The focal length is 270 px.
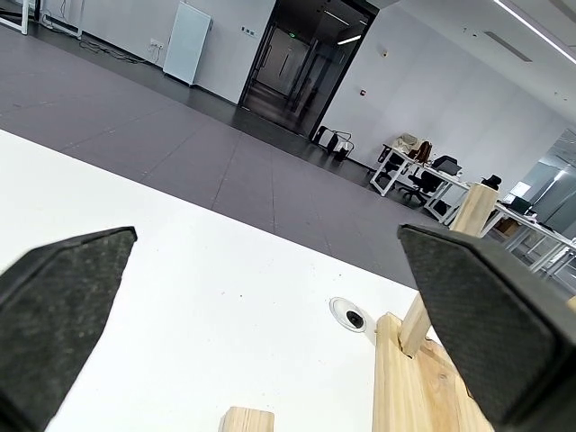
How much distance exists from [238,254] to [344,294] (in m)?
0.183

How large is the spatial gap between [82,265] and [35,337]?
0.065 ft

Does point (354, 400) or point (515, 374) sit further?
point (354, 400)

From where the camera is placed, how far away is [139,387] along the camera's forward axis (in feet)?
0.688

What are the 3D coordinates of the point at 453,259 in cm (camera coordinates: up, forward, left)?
(-0.8, 6.9, -4.2)

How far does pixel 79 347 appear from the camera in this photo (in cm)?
6.6

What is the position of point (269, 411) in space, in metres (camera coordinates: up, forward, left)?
(-0.160, 0.239, 0.016)

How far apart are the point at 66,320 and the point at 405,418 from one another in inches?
12.42

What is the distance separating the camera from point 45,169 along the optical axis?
1.206 ft

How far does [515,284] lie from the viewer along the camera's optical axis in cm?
5.2

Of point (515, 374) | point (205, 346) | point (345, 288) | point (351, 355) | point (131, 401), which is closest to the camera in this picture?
point (515, 374)

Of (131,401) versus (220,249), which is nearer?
(131,401)

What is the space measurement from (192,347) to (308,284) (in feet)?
0.673

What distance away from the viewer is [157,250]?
0.339 metres

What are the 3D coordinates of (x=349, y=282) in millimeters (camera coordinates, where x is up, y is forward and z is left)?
(-95, 481, -109)

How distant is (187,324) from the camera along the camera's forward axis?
0.274 m

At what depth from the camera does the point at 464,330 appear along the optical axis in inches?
2.56

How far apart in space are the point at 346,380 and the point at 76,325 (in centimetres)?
30.3

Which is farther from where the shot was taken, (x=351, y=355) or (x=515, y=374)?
(x=351, y=355)

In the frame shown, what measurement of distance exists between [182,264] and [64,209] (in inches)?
6.00

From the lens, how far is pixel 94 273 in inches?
2.87

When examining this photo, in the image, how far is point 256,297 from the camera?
347 millimetres

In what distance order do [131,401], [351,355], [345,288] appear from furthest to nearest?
[345,288] → [351,355] → [131,401]
